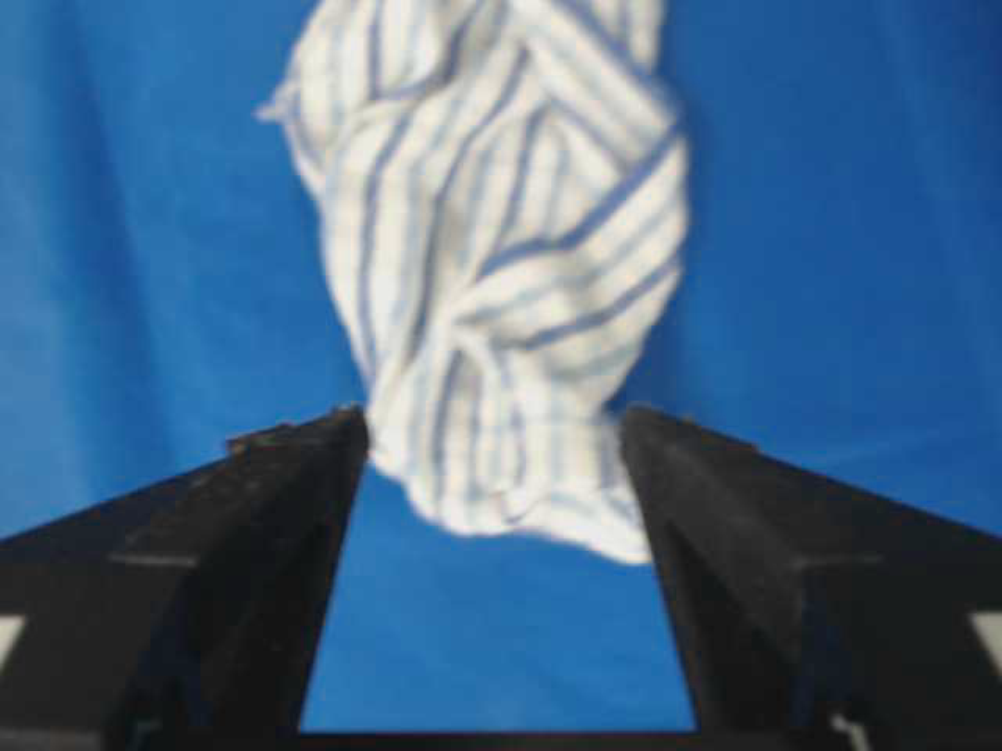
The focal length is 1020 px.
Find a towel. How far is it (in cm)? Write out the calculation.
Position in the image: (489, 147)
Endpoints: (327, 281), (677, 281)
Size in the image = 677 - 327 = 350 px
Actual size ≈ 11.3 cm
Depth = focal length × actual size / size in the image = 1020 × 11.3 / 350 = 32.9 cm
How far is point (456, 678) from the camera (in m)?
0.323
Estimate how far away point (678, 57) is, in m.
0.356
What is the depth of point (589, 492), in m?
0.305
